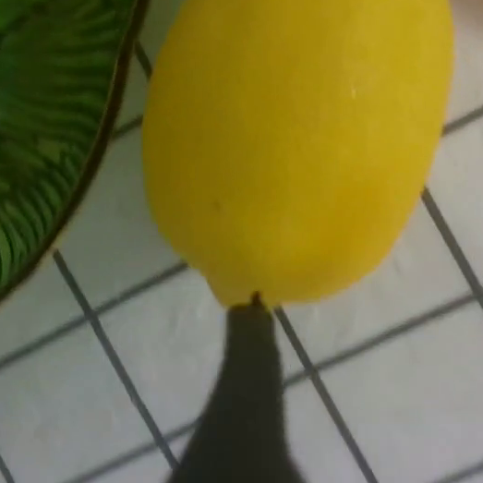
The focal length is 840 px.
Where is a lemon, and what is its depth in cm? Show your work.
Pixel: (299, 95)
Endpoints: (153, 75), (441, 129)
Apparent size = sqrt((441 - 153)^2 + (129 - 75)^2) = 293 px
Actual size ≈ 6.3 cm
Depth = focal length * actual size / apparent size = 840 * 6.3 / 293 = 18.1 cm
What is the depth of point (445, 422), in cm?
22.5
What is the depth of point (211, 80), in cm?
17.6
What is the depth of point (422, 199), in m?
0.221
